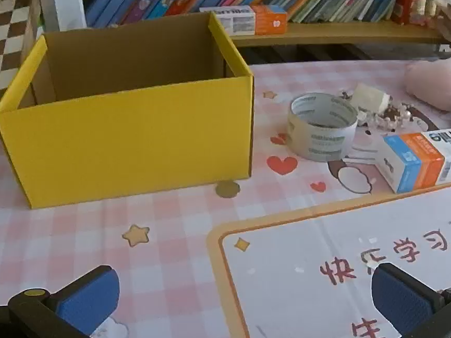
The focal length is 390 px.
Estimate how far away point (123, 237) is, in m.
0.344
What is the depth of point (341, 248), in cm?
34.2
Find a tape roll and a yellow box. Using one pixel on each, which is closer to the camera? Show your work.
Tape roll: at (325, 135), depth ≈ 41.6 cm
Yellow box: at (145, 106), depth ≈ 32.7 cm
Depths: 32.7 < 41.6
Closer: yellow box
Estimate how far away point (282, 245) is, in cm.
34.3
